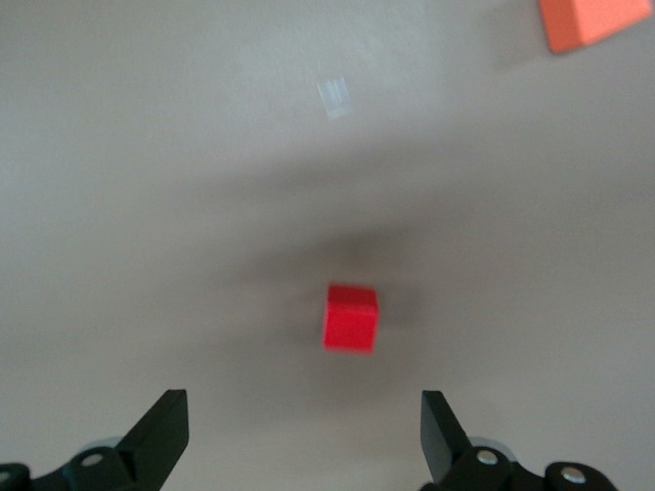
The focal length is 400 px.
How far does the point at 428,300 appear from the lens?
424 mm

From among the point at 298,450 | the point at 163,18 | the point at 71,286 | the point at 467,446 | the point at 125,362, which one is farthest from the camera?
the point at 298,450

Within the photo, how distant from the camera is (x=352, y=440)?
490mm

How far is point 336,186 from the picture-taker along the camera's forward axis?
0.382 m

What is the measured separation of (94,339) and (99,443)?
0.154 metres

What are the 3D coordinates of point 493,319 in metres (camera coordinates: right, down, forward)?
(0.178, 0.076, 0.432)

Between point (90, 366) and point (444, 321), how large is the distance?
406mm

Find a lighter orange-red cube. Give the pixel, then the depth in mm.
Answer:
(593,23), 291 mm

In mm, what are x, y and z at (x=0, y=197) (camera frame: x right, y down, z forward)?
(-324, -51, 386)

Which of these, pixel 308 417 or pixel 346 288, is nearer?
pixel 346 288

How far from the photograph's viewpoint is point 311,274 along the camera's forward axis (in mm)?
414

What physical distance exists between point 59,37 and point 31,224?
7.13 inches

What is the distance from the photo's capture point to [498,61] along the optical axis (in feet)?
1.128

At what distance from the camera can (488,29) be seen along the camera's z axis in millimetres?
335

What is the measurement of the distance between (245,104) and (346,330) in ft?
0.750

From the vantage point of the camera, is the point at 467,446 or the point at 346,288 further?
the point at 346,288

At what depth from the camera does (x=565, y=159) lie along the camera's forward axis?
37.2cm

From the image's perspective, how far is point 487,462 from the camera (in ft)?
0.334
